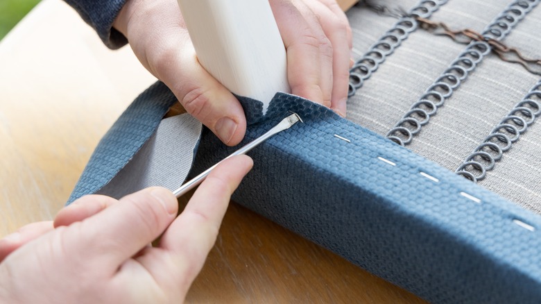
How far away from the viewer does the metal tool shaft @ (x=242, y=150) sit? Tell me briefly.
The metal tool shaft @ (x=242, y=150) sits 551 mm from the camera.

